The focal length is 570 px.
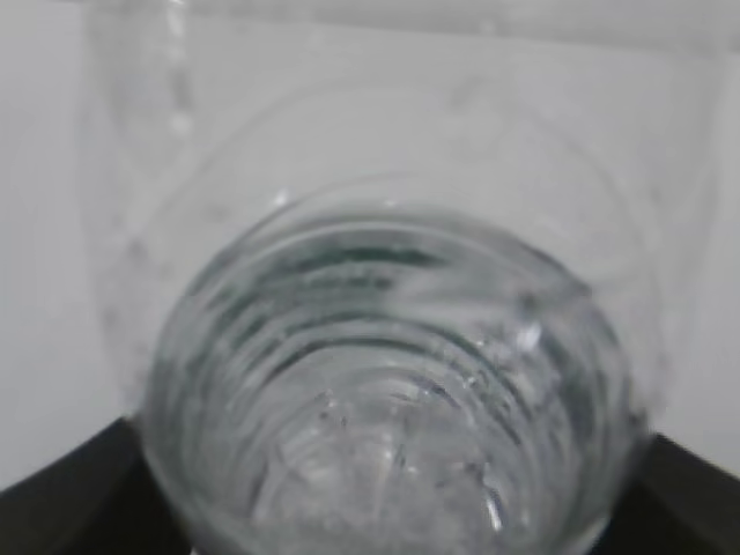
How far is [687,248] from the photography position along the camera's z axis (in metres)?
0.22

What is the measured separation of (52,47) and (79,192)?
0.545ft

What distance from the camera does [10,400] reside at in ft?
0.55

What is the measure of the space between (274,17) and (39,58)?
0.482 ft

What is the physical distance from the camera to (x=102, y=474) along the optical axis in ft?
0.24

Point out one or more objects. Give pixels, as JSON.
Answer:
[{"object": "ribbed bottle", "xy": [393, 380]}]

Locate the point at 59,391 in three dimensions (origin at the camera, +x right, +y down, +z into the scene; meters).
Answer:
(-0.094, 0.040, 0.171)

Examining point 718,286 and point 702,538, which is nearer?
point 702,538

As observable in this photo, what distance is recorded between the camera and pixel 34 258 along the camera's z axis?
0.706 ft

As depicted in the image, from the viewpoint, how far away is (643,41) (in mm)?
373

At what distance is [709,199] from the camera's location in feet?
0.79

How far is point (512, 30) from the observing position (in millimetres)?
388

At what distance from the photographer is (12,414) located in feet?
0.54

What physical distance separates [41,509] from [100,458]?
0.01 m

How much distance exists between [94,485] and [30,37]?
0.39 meters

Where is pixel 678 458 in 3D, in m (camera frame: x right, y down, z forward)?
(0.041, 0.027, 0.078)

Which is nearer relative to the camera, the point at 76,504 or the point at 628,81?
the point at 76,504

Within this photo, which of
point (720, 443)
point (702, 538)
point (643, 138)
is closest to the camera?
point (702, 538)
